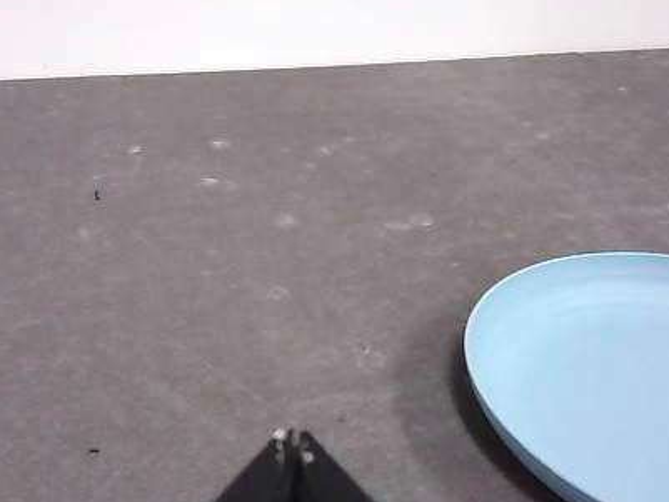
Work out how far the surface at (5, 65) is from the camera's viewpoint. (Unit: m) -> 0.716m
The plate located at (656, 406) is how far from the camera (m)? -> 0.329m
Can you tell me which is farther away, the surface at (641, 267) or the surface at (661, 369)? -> the surface at (641, 267)
